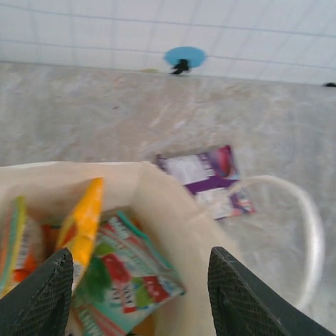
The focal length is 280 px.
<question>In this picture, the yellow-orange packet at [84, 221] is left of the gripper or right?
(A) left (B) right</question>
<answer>(A)</answer>
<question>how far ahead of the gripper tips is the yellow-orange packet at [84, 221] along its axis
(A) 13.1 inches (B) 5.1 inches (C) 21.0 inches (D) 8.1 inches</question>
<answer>(B)</answer>
